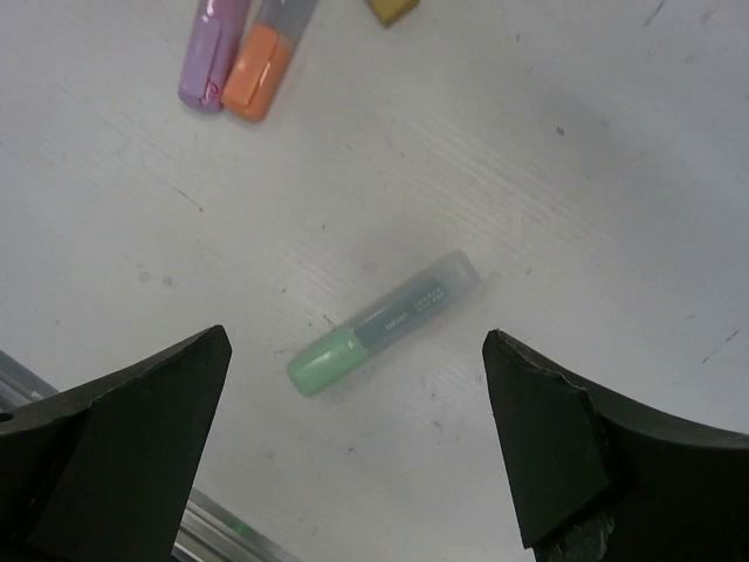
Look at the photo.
Which way would a fan aimed from the orange cap near x=263, y=59 at the green highlighter near x=442, y=283 push the air, right or left as seen by the camera?
Answer: right
Once the picture is given a quarter turn to the left, is the green highlighter near x=442, y=283 positioned lower or higher than the purple highlighter near x=219, y=18?
Answer: higher
